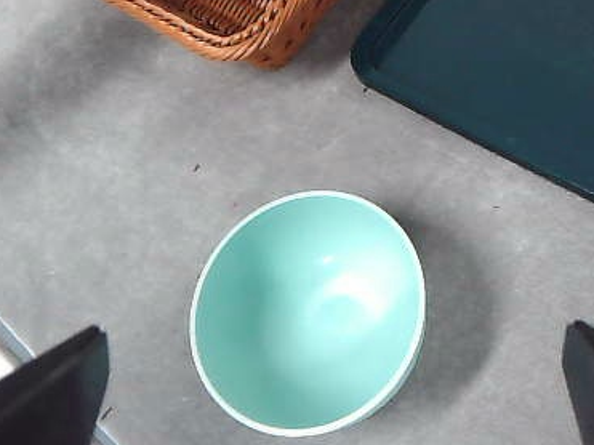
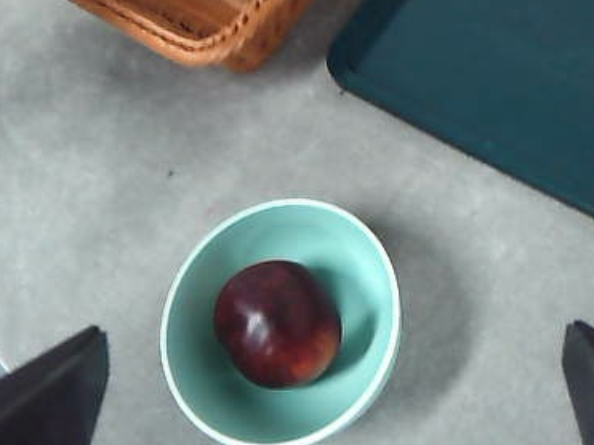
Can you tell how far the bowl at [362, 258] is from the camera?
roughly 37.5 cm
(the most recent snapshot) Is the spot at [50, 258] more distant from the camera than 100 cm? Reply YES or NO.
NO
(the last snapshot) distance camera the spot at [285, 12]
roughly 45.5 cm
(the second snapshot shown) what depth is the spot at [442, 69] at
roughly 42.3 cm
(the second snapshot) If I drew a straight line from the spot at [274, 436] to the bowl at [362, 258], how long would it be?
roughly 9.8 cm
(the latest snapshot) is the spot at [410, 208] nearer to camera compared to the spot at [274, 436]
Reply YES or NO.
NO
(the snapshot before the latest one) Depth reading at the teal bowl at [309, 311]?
roughly 40.6 cm
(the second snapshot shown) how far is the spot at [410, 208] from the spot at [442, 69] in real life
roughly 9.0 cm
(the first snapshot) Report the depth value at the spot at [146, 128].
roughly 50.8 cm
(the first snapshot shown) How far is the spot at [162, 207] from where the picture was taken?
roughly 47.5 cm
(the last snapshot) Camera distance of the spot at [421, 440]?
roughly 35.5 cm
